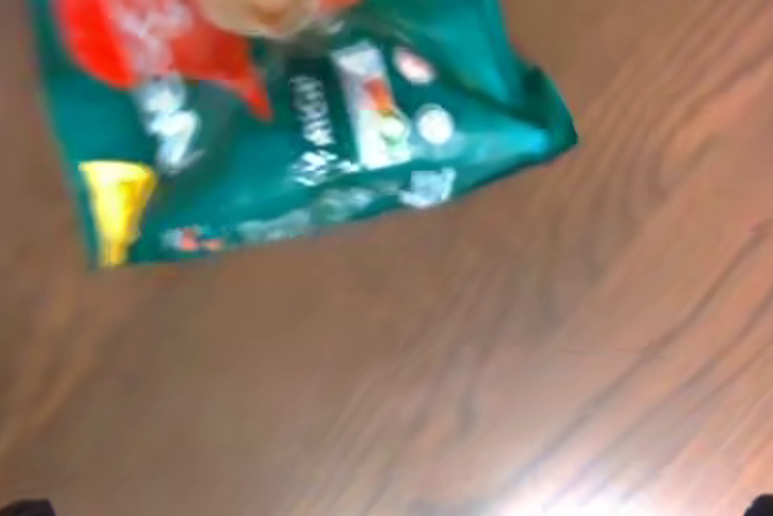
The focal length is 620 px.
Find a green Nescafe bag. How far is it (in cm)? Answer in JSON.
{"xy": [396, 110], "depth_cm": 24.5}
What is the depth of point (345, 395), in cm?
33.1
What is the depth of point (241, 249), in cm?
32.5
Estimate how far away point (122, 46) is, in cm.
27.5
